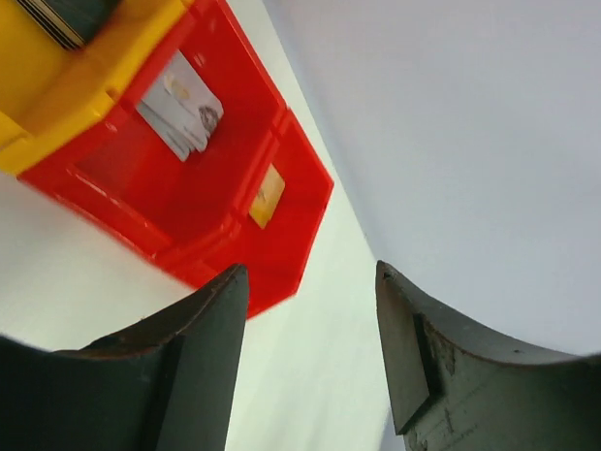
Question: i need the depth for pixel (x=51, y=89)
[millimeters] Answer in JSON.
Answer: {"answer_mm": 243}

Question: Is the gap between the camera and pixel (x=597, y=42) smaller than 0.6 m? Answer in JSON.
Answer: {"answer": true}

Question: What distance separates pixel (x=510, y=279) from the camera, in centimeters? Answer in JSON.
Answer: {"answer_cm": 68.0}

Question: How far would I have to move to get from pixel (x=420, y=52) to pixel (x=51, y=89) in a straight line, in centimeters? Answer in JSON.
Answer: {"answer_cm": 36.3}

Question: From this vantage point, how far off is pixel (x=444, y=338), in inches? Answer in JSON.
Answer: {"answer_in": 3.0}

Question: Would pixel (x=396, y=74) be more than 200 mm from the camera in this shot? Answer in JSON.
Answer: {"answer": true}

